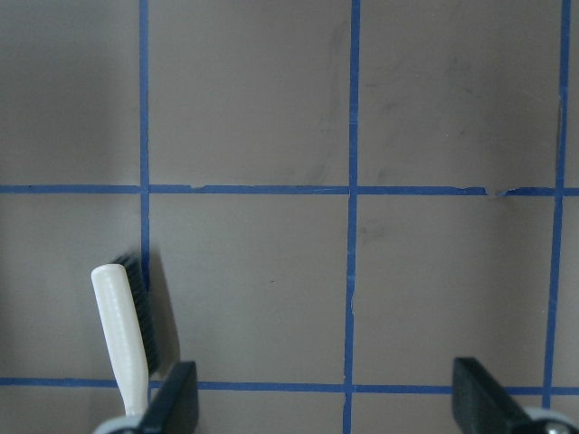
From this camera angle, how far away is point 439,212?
488 millimetres

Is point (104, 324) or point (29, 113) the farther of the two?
point (29, 113)

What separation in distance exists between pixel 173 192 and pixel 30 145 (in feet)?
0.584

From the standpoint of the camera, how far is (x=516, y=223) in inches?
19.14

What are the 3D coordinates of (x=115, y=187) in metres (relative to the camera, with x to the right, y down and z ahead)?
(-0.207, -0.036, 0.495)

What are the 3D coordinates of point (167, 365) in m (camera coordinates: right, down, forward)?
(-0.148, 0.178, 0.508)

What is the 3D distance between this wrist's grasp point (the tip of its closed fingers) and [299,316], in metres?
0.345

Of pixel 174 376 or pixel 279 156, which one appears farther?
pixel 279 156

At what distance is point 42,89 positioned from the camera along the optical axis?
0.488 m

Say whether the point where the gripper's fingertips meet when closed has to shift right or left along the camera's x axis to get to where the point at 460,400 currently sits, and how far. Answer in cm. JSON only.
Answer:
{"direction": "right", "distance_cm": 4.4}

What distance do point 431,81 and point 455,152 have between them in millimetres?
85

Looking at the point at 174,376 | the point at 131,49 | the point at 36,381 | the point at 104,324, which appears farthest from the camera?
the point at 36,381

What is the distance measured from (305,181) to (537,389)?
1.221 ft

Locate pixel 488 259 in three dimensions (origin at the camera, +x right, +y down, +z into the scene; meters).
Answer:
(0.231, 0.049, 0.490)

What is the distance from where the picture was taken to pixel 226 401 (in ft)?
1.670

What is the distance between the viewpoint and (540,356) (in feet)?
1.628

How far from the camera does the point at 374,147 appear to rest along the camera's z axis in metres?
0.484

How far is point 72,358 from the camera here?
20.10 inches

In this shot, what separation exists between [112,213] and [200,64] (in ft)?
0.665

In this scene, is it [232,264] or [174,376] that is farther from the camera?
[232,264]

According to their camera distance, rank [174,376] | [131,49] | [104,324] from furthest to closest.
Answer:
[131,49] > [104,324] > [174,376]

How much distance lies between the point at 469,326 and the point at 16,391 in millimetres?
556

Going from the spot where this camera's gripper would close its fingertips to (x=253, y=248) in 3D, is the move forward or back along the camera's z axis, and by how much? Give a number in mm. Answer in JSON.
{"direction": "forward", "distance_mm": 336}

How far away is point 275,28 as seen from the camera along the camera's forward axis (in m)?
0.477

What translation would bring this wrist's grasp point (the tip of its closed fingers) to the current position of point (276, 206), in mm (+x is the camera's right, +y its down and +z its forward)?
(-29, -72, 332)

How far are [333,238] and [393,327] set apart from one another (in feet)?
0.423

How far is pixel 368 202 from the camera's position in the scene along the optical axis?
48.9cm
